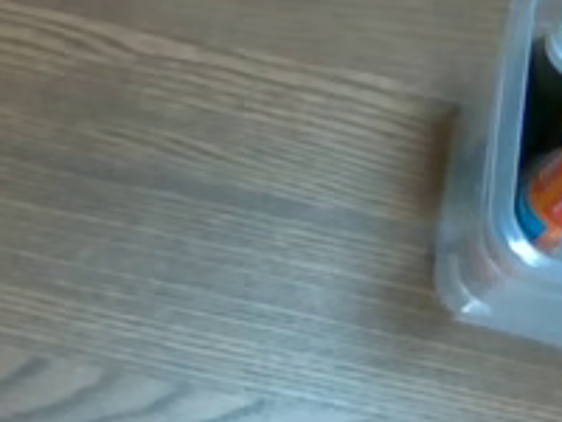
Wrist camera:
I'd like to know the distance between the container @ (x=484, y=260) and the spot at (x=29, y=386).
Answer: roughly 18.6 centimetres
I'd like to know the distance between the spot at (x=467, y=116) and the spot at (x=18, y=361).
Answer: roughly 23.9 centimetres
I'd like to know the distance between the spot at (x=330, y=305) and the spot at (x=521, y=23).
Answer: roughly 14.2 centimetres
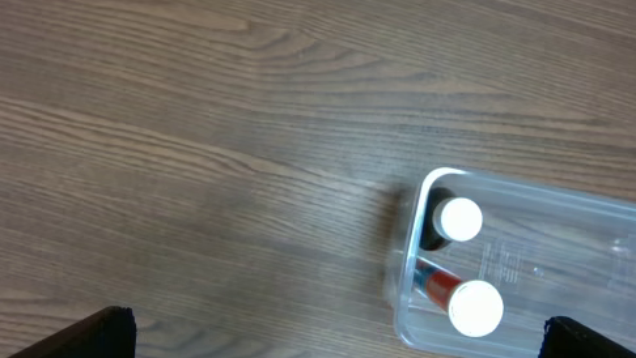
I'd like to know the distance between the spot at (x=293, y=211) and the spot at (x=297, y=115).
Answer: roughly 8.9 centimetres
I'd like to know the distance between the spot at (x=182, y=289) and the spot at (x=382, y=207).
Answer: roughly 19.5 centimetres
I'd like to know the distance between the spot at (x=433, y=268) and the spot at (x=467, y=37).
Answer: roughly 23.5 centimetres
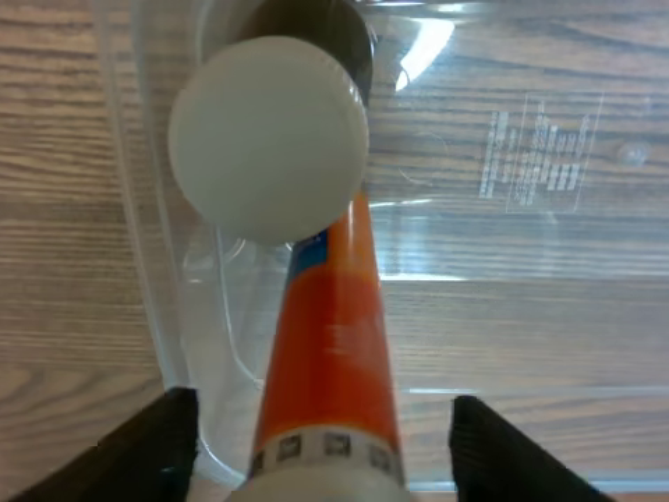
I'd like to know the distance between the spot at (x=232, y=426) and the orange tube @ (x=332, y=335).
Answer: roughly 17.8 centimetres
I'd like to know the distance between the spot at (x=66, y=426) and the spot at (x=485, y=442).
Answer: roughly 24.5 centimetres
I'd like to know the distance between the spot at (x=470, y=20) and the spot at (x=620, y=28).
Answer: roughly 5.5 centimetres
